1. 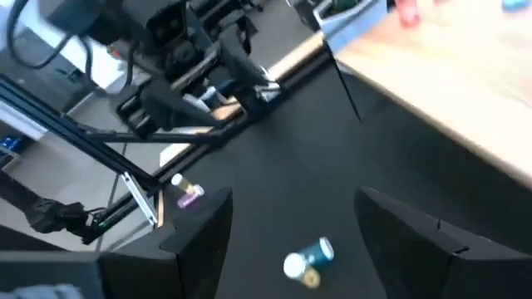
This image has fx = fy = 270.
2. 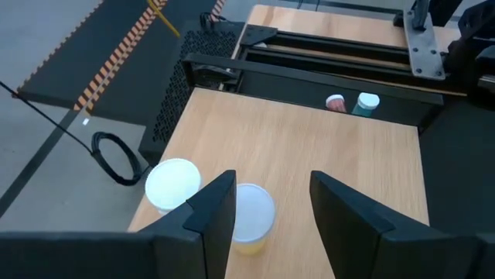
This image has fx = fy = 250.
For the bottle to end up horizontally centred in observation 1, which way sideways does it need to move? left
